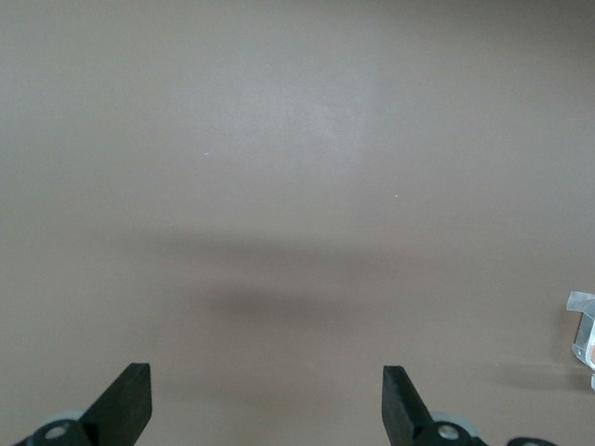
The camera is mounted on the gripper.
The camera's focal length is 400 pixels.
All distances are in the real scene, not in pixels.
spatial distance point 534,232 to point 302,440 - 47.4cm
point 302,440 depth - 61.4cm
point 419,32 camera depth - 53.4cm
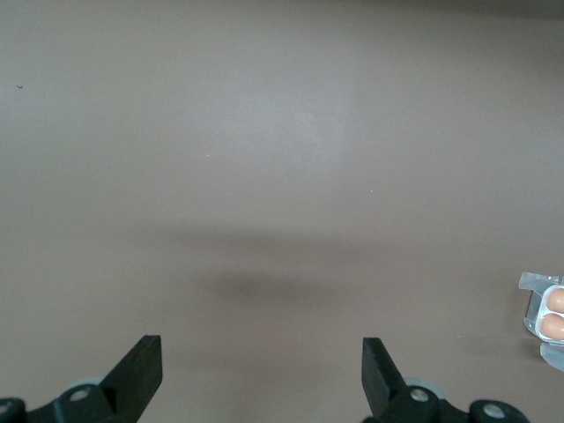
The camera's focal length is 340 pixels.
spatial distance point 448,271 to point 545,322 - 17.8cm
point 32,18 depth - 52.3cm
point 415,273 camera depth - 58.9cm
